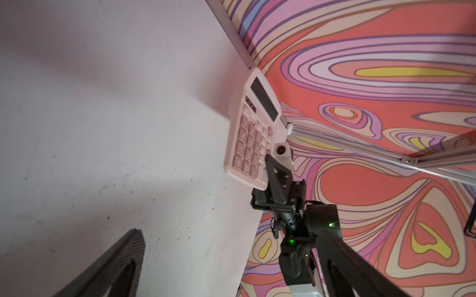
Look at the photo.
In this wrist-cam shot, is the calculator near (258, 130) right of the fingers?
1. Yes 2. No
1. Yes
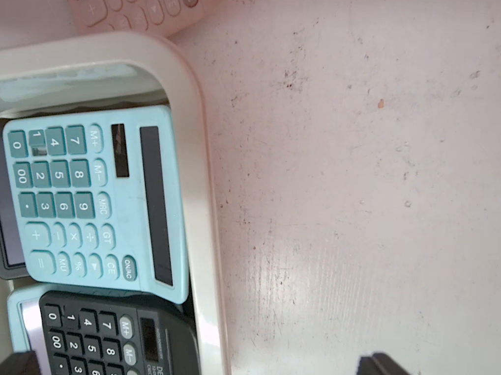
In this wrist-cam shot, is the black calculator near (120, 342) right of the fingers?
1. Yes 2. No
2. No
